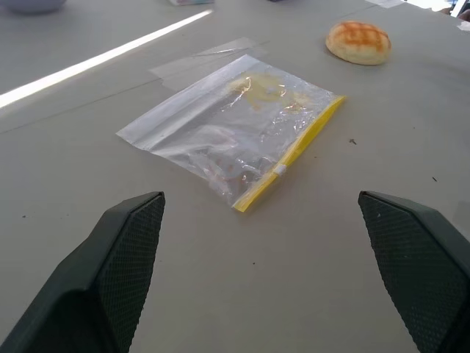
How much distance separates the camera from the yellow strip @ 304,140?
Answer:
0.281 meters.
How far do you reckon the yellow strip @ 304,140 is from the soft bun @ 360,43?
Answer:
0.230 meters.
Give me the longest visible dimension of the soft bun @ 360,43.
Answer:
0.093 meters.
